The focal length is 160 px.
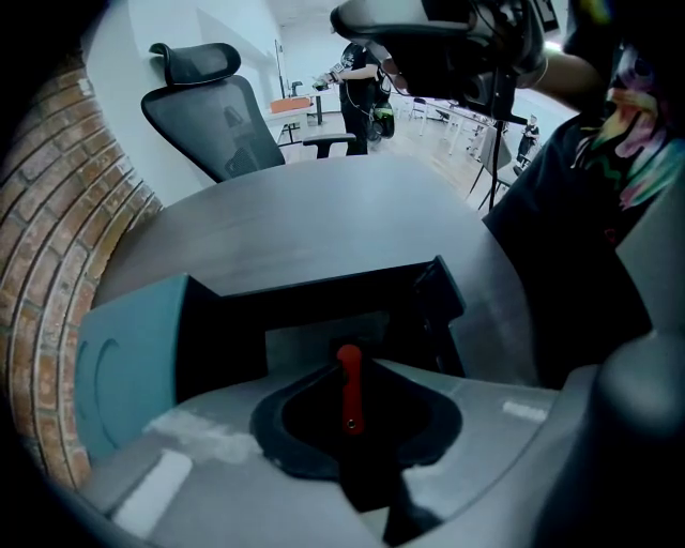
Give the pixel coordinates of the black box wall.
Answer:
(321, 288)

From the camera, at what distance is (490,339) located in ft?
0.441

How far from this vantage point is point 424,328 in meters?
0.115

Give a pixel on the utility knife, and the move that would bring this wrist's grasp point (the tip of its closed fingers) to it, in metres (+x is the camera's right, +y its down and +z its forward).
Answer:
[349,391], offset (-0.006, 0.022, -0.017)

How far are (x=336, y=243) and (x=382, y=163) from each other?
0.233 m

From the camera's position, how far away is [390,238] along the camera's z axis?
7.40 inches

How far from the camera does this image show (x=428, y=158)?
1953 mm

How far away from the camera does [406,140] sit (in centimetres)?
221.0

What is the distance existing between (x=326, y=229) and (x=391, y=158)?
0.829ft

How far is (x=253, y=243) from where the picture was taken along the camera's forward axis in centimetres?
17.9

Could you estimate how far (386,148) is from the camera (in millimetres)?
2016

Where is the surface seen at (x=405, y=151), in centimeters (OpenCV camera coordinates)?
(89.7, -190.2, 200.1)

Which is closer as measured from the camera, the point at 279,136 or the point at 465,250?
the point at 465,250

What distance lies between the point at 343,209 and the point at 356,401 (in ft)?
0.694

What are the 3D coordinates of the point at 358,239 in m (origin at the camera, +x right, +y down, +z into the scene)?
(0.014, -0.044, 0.185)

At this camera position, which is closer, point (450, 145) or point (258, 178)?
point (258, 178)

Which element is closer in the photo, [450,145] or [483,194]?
[483,194]

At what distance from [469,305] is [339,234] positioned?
169mm

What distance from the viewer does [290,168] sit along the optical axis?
26.8 centimetres
